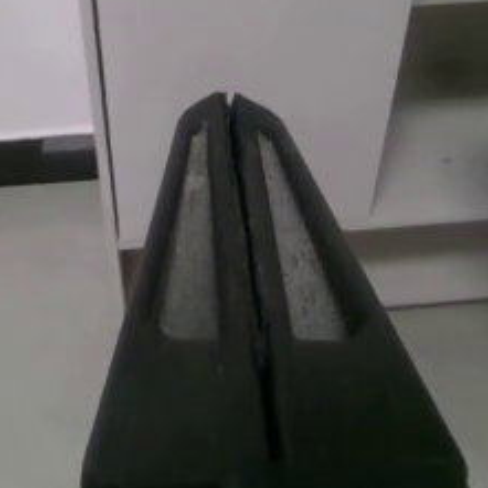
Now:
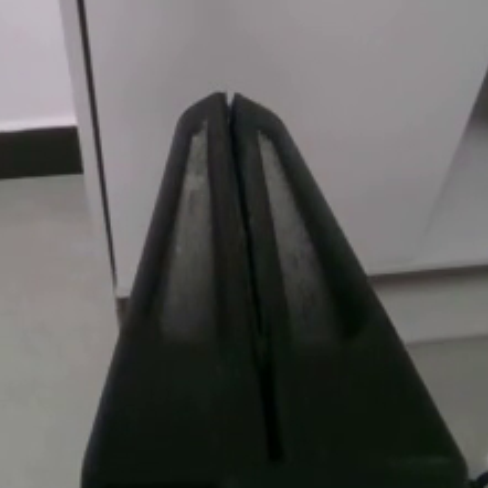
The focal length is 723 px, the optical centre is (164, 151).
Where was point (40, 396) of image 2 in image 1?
[55, 351]
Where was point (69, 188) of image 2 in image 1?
[79, 194]
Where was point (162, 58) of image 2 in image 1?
[154, 23]
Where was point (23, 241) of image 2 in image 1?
[39, 230]
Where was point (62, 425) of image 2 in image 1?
[74, 373]
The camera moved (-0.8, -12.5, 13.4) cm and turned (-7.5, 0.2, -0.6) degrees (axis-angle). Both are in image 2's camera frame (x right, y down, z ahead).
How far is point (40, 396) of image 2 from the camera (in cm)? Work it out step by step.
Match in image 1: (55, 351)
Lens distortion: small
Without the rotation = (55, 351) rotated by (7.5, -0.2, 0.6) degrees = (54, 251)
Shift in y = 251 − 396 = -145 px
Pixels from centre = 251 − 151 = 100 px
Depth = (focal length × move down − pixels from centre × move ahead) / shift = (723 × (-12.5) − 100 × 13.4) / (-145) = (-9037.5 − 1340) / (-145) = -10377.5 / (-145) = 71.6 cm
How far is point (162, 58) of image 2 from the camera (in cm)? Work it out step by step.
Match in image 1: (154, 23)
Lens distortion: small
Without the rotation = (154, 23) rotated by (7.5, -0.2, 0.6) degrees = (153, -78)
Shift in y = -78 − 58 = -136 px
Pixels from centre = -78 − 151 = -229 px
Depth = (focal length × move down − pixels from centre × move ahead) / shift = (723 × (-12.5) − (-229) × 13.4) / (-136) = (-9037.5 − (-3068.6)) / (-136) = -5968.9 / (-136) = 43.9 cm
